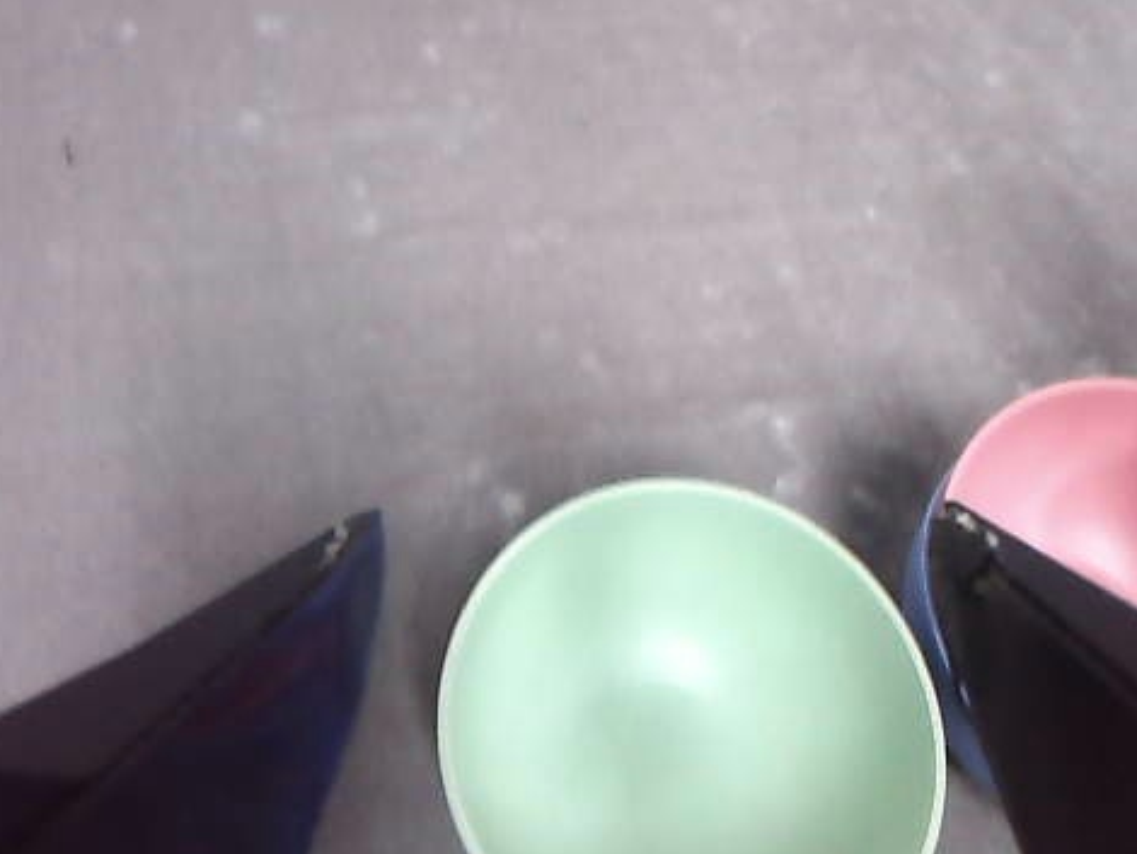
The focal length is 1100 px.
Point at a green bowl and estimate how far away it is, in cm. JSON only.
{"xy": [685, 705], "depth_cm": 38.7}
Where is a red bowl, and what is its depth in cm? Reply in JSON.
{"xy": [1128, 477], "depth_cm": 42.5}
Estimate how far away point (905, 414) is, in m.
0.51
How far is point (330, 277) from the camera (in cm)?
48.4
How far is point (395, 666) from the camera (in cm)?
38.6
